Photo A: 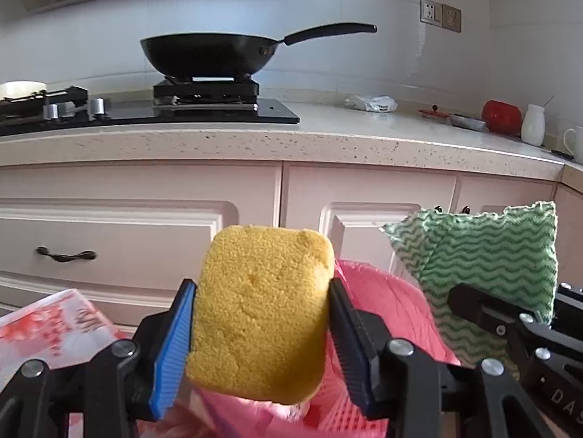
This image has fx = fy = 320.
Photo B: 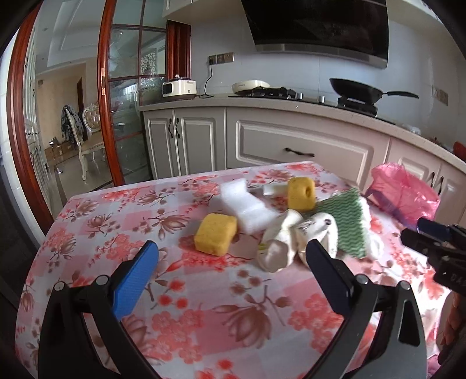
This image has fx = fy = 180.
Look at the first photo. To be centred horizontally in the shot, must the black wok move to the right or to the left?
Right
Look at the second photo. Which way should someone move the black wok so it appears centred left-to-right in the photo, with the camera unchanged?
Left
